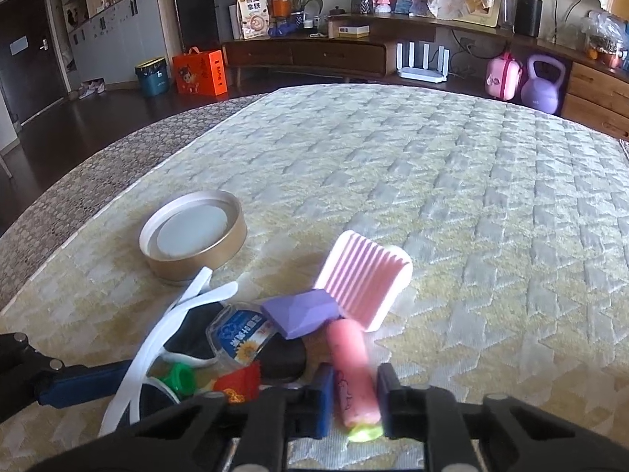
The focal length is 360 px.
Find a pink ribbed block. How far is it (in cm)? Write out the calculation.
Location: (365, 275)
Endpoints: (340, 310), (383, 246)
Size in pixels = √((383 - 340)² + (310 - 246)²) = 77 px
Actual size ≈ 4.0 cm
Depth = focal length × actual size / size in pixels = 360 × 4.0 / 77 = 18.7 cm
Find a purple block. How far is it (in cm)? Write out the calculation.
Location: (296, 314)
Endpoints: (271, 321), (336, 302)
Size in pixels = √((336 - 271)² + (321 - 302)²) = 68 px
Actual size ≈ 3.5 cm
Depth = focal length × actual size / size in pixels = 360 × 3.5 / 68 = 18.5 cm
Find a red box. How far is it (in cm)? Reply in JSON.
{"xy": [198, 72], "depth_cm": 185.9}
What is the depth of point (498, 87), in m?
1.271
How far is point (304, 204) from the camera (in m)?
0.266
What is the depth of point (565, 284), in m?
0.208
